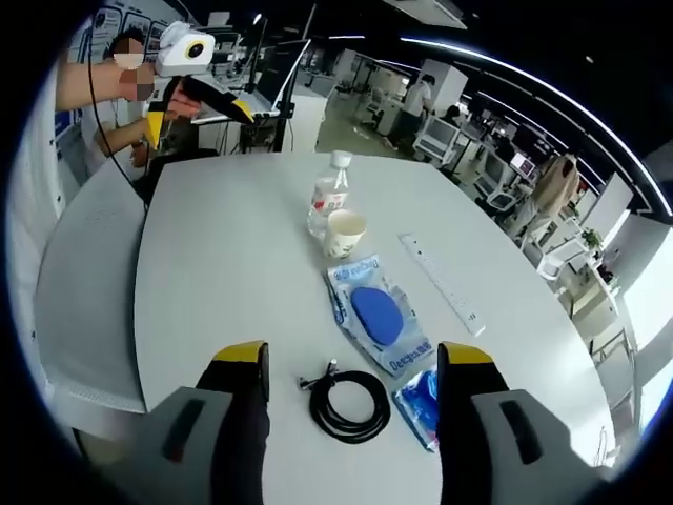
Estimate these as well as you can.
Query: Any idea how wide the cup is? A rough figure will do.
Result: 6 cm
Query: Need depth of the bottle from the camera. A rough figure will do.
Result: 37 cm
Query: Along whichever side is longest, how long is the cup? A rough figure will do.
Result: 9 cm
